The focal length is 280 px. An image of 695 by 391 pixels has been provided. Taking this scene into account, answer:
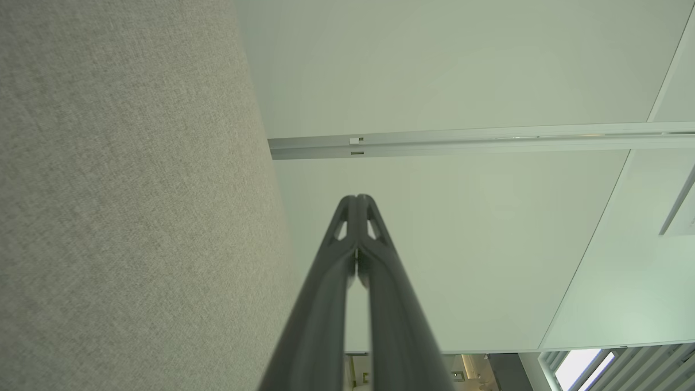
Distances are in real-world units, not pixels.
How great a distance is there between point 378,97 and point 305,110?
0.192 meters

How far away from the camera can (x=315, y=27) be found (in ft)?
2.036

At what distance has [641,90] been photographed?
664 millimetres

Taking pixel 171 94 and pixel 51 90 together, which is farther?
pixel 171 94

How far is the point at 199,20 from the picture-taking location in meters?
0.242

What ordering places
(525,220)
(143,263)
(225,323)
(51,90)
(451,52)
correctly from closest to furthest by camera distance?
(51,90), (143,263), (225,323), (451,52), (525,220)

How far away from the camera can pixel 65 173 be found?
0.429 feet

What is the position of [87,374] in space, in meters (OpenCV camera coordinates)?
(-0.138, 0.096, 0.141)

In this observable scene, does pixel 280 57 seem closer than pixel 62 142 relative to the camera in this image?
No

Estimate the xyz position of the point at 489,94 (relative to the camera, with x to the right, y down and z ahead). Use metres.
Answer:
(0.360, -0.256, 0.685)

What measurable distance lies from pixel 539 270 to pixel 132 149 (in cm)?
118.4

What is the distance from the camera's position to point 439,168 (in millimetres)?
801

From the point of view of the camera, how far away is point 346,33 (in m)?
0.625

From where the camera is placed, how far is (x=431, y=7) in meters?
0.596

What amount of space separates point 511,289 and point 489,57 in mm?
835

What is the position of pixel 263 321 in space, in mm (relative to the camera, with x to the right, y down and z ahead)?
(-107, 162, 362)

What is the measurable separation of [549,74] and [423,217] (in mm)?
505

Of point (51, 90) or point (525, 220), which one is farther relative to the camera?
point (525, 220)

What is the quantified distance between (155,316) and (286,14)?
64.9cm

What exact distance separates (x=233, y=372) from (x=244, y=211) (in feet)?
0.552

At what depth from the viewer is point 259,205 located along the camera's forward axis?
0.370 meters

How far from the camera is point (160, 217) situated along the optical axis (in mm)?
193

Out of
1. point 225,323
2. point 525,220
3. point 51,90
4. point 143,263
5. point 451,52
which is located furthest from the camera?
point 525,220
